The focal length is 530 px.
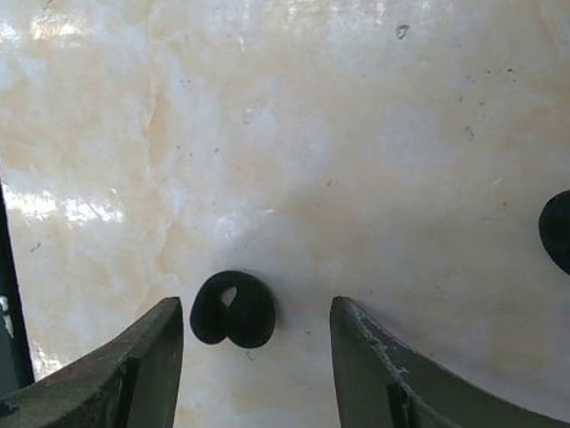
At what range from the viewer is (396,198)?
138mm

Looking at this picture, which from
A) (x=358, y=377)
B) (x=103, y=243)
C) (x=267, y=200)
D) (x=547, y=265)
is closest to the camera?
(x=358, y=377)

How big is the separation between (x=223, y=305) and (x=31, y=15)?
10.5 centimetres

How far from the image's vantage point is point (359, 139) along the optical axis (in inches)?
5.39

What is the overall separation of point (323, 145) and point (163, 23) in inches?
2.17

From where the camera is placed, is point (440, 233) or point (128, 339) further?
point (440, 233)

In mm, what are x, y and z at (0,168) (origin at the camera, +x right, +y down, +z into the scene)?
(-98, -16, 179)

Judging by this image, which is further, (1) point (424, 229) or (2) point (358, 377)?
(1) point (424, 229)

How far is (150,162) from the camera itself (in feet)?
0.522

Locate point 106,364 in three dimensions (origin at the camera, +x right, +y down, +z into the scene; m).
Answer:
(-0.032, 0.027, 0.093)

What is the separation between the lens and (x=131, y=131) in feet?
0.520

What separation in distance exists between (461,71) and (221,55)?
0.061m

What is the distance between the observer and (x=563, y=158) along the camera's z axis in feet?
0.403

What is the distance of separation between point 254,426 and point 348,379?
0.069 meters

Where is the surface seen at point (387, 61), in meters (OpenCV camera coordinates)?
(0.025, -0.036, 0.130)

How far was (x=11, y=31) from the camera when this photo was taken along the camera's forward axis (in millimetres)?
163

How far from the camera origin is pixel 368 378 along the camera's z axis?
3.84 inches

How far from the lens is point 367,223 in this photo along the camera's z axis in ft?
0.466

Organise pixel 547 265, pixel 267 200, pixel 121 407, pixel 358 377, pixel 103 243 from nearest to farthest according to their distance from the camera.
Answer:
pixel 121 407 < pixel 358 377 < pixel 547 265 < pixel 267 200 < pixel 103 243

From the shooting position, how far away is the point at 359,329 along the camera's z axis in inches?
4.53

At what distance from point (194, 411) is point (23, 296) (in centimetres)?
7.7

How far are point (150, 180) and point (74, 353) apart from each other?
0.078 metres
